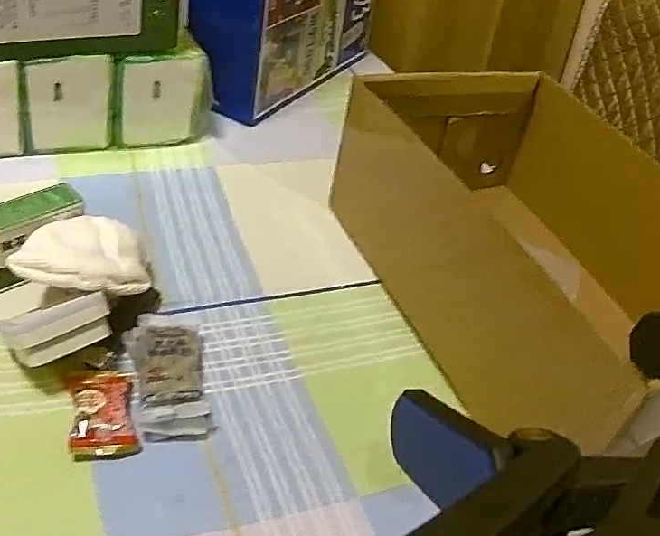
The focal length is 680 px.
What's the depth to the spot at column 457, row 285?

about 44.1 centimeters

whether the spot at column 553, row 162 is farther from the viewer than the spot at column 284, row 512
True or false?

true

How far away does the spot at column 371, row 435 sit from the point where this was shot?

about 42.4 centimeters

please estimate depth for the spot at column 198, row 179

about 59.8 centimeters

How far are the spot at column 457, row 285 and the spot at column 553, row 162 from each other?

about 24.7 centimeters

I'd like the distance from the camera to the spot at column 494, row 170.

about 66.2 centimeters

